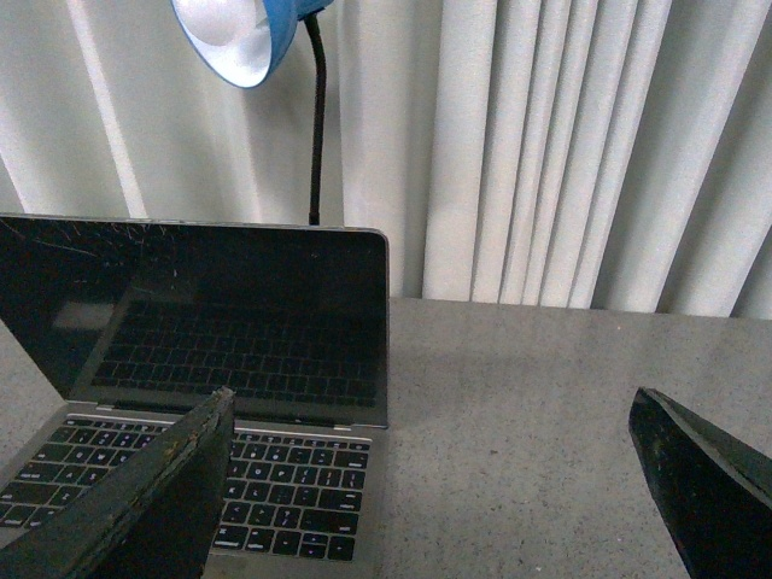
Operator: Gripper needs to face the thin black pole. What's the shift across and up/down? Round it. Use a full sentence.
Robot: In the plane normal to the approach direction, the tool must move to align with the thin black pole by 7 centimeters left and 7 centimeters up.
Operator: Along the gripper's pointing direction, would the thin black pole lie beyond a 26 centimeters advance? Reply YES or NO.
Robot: YES
